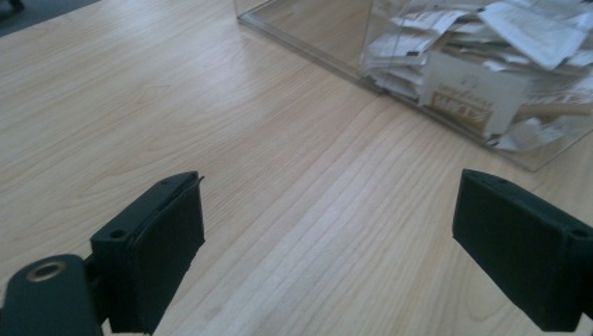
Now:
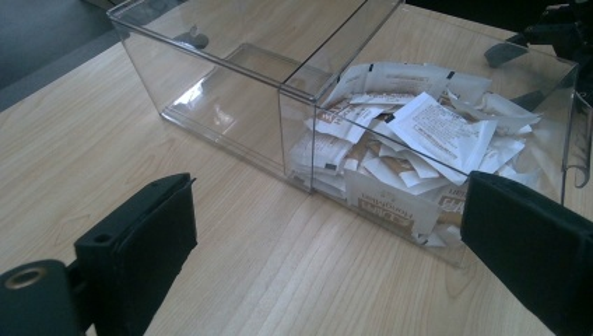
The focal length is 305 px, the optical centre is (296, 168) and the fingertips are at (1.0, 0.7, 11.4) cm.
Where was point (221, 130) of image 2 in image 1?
[298, 35]
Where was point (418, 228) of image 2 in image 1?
[493, 126]
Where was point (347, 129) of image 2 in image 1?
[433, 23]
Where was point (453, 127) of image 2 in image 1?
[547, 23]
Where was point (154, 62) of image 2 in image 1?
out of view
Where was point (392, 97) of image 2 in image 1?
[474, 4]
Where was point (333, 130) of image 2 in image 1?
[418, 24]
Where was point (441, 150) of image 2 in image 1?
[532, 39]
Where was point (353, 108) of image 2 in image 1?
[436, 11]
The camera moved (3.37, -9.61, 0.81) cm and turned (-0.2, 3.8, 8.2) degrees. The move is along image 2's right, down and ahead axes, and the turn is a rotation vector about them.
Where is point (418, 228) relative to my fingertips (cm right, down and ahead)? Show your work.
In image 1: (493, 126)
Lens distortion: small
Corrected for the turn = (493, 126) rotated by (0.2, -3.8, -8.2) degrees = (458, 101)
Disparity in y = 101 - 228 = -127 px
Pixels from centre = 101 - 168 = -67 px
Depth = (focal length × move down - pixels from centre × move ahead) / disparity = (305 × (-9.61) - (-67) × 0.81) / (-127) = (-2931.05 - (-54.27)) / (-127) = -2876.78 / (-127) = 22.7 cm
Right of the camera = (x - centre x) × depth / focal length = (418 - 296) × 22.7 / 305 = 9.1 cm
Down from the camera = (y - centre y) × depth / focal length = (228 - 168) × 22.7 / 305 = 4.5 cm
From the fingertips = (right, down, depth) - fingertips = (9.1, 4.5, 22.7) - (1.0, 0.7, 11.4) = (8.1, 3.8, 11.3) cm
Between the fingers? no
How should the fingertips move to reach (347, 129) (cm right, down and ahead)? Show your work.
In image 1: (433, 23)
Lens distortion: small
Corrected for the turn = (433, 23) rotated by (0.2, -3.8, -8.2) degrees = (388, 9)
Disparity in y = 9 - 129 = -120 px
Pixels from centre = 9 - 168 = -159 px
Depth = (focal length × move down - pixels from centre × move ahead) / disparity = (305 × (-9.61) - (-159) × 0.81) / (-120) = (-2931.05 - (-128.79)) / (-120) = -2802.26 / (-120) = 23.4 cm
Right of the camera = (x - centre x) × depth / focal length = (347 - 296) × 23.4 / 305 = 3.9 cm
Down from the camera = (y - centre y) × depth / focal length = (129 - 168) × 23.4 / 305 = -3.0 cm
From the fingertips = (right, down, depth) - fingertips = (3.9, -3.0, 23.4) - (1.0, 0.7, 11.4) = (2.9, -3.7, 12.0) cm
Between the fingers? no
